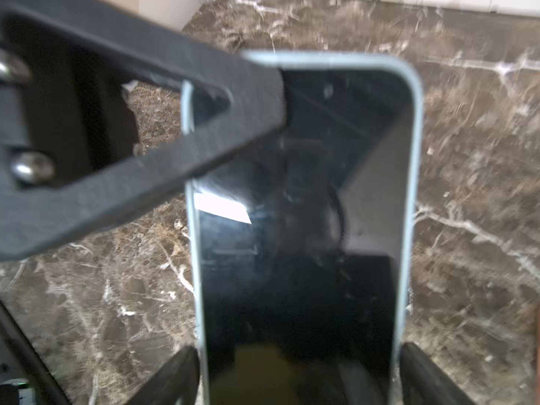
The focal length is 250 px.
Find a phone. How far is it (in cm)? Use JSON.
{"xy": [300, 226], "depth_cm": 8.3}
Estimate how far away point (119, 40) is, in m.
0.061
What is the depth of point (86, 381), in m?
0.307
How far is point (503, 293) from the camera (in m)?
0.239
